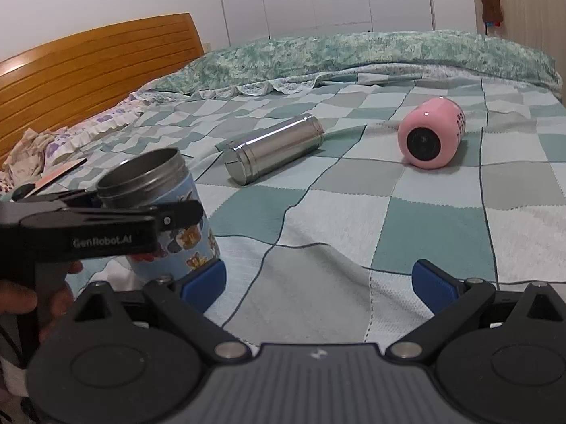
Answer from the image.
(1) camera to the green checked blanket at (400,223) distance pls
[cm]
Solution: 27.2 cm
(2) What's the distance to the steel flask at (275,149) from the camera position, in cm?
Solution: 41.3 cm
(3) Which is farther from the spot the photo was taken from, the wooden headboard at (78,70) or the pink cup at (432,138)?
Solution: the wooden headboard
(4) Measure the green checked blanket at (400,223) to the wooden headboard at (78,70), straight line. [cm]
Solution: 173.8 cm
